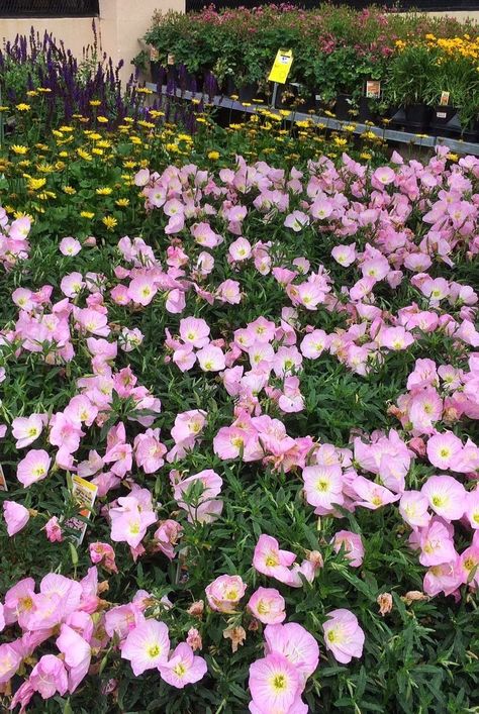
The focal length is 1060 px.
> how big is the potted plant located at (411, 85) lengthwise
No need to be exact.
1 ft
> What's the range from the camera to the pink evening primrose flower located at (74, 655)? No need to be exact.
4 ft
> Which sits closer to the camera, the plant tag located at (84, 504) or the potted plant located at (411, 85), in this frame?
The plant tag
